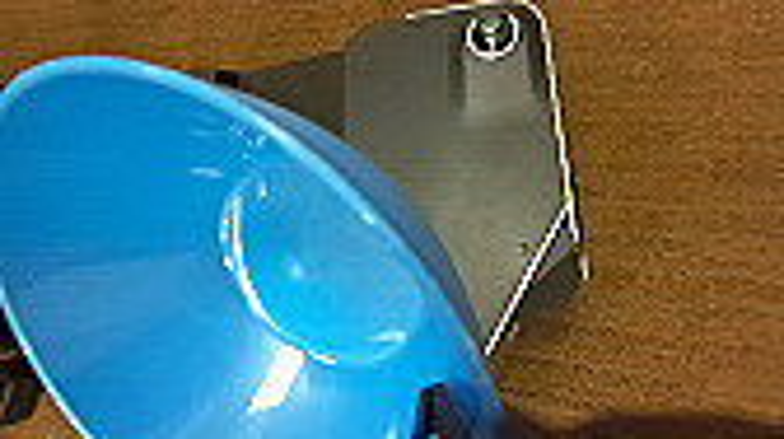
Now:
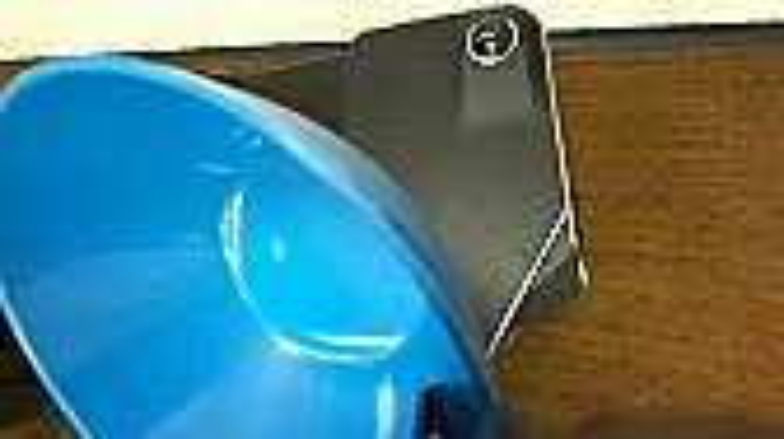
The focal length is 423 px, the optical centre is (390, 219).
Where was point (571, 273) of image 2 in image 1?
[572, 269]
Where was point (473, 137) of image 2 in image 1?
[474, 133]
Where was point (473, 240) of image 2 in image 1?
[474, 236]
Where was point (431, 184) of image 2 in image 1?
[431, 180]
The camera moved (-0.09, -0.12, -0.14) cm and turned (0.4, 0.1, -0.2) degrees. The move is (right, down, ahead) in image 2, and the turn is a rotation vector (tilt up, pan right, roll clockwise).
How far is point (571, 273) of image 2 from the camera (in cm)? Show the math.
Same point in image 1: (572, 269)
Lens distortion: small
With the camera's turn undone = (572, 269) rotated by (-0.4, -0.1, 0.2) degrees = (571, 273)
Shift in x = 571 − 571 = 0 px, too small to triangulate
Depth ≈ 42.0 cm
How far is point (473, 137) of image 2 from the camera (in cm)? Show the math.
Same point in image 1: (474, 133)
Lens distortion: small
With the camera's turn undone = (474, 133) rotated by (-0.4, -0.1, 0.2) degrees = (473, 136)
Shift in y = 136 − 137 = -1 px, too small to triangulate
Depth ≈ 44.2 cm
